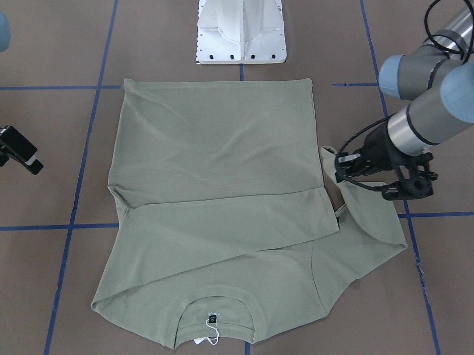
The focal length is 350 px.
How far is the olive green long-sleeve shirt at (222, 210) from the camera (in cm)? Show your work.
Real size ≈ 68.6 cm
Opposite edges: (219, 77), (226, 343)
Apparent size = sqrt((226 - 219)^2 + (343 - 77)^2) = 266 px
Depth = focal length * real size / apparent size = 350 * 68.6 / 266 = 90.3 cm
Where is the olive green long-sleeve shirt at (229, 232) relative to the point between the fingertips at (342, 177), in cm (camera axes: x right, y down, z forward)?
-24.1, 12.8, 9.9
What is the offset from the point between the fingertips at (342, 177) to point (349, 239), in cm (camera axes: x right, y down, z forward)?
4.0, 14.7, 10.6
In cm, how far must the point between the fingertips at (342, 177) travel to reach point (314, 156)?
19.9
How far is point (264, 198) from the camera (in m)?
0.849
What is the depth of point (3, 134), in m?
0.527
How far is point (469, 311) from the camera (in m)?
0.774
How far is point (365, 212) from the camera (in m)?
0.844
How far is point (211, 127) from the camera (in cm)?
93.8
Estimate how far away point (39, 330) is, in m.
0.721
